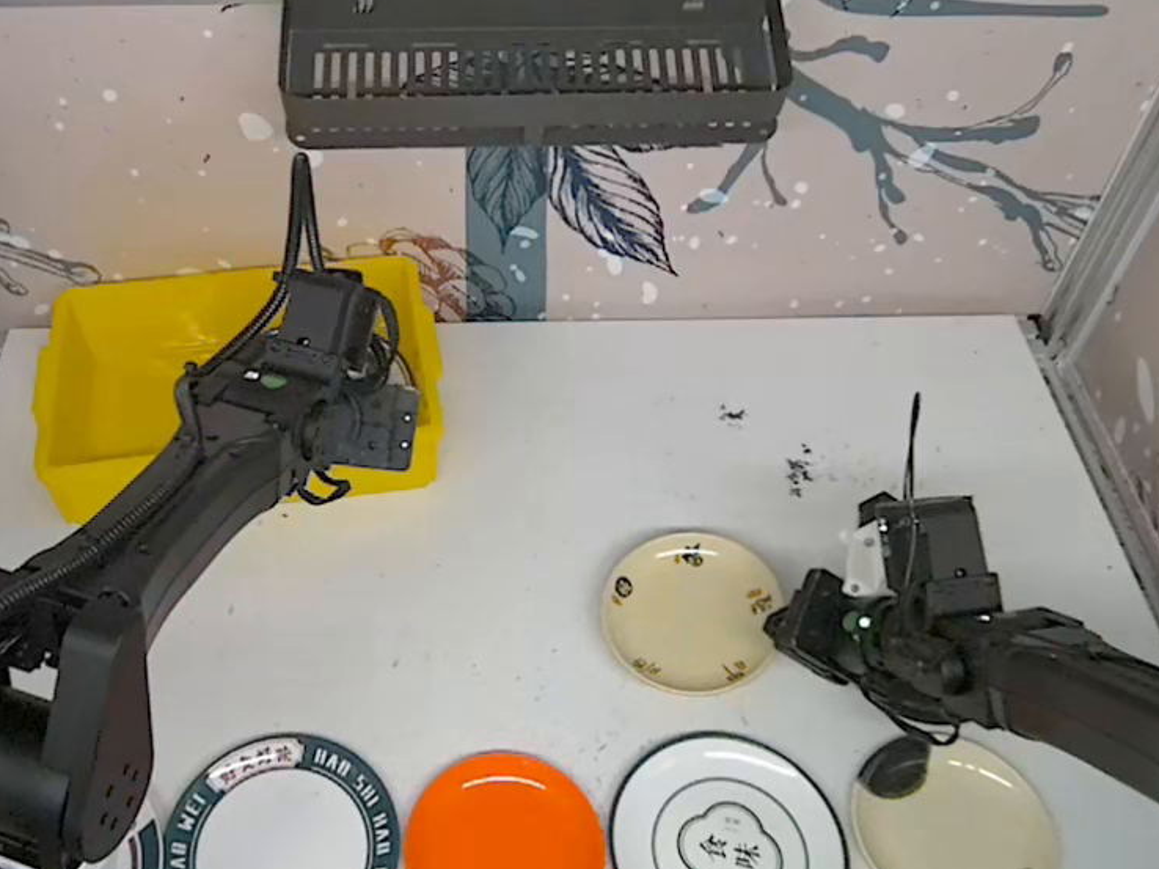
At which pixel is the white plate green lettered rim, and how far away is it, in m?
(278, 854), 0.877 m
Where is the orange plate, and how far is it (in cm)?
(506, 852), 87.3 cm
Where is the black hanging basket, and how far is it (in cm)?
(358, 73), 96.8 cm
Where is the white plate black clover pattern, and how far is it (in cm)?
(726, 854), 87.3 cm
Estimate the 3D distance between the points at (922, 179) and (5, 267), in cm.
96.8
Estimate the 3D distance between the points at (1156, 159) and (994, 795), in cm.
63.8
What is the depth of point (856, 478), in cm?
112.7
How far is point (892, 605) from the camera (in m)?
0.81
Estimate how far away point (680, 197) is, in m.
1.19
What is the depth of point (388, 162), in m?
1.13
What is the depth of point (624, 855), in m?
0.86
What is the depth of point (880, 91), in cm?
108.7
